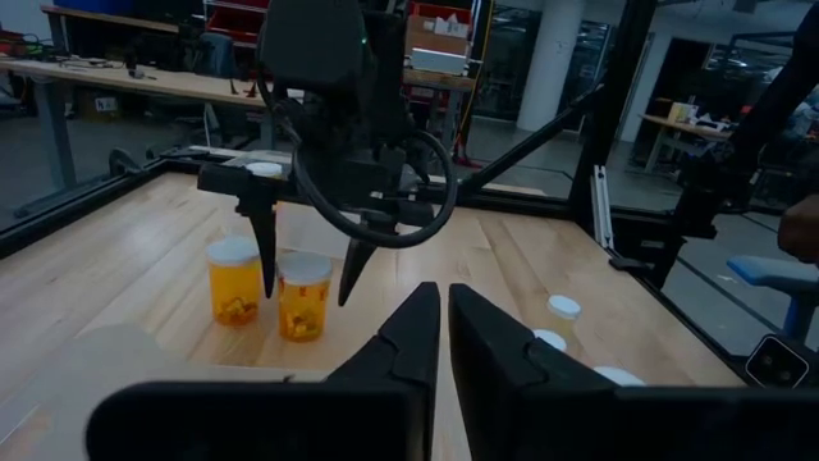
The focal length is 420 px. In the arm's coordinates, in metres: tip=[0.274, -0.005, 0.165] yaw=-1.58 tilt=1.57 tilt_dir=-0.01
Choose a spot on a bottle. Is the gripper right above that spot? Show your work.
Bottle: pixel (305, 295)
Spot straight below the gripper: below the picture
Offset right in the picture ≈ -0.084 m
Offset up in the picture ≈ 0.205 m
Picture right, in the arm's axes = (cos(yaw), sin(yaw)) = (cos(-1.58), sin(-1.58)) = (-0.009, -1.000)
Picture up, in the arm's axes = (-sin(yaw), cos(yaw)) = (1.000, -0.009)
Move = offset right × picture right + offset up × picture up = -0.084 × (-0.009, -1.000) + 0.205 × (1.000, -0.009) = (0.206, 0.082) m
New position = tip + move = (0.274, -0.005) + (0.206, 0.082) = (0.480, 0.077) m
Length of the move = √(0.206² + 0.082²) = 0.222 m
Lined up (within 0.02 m)? 0.222 ≥ 0.02, so no
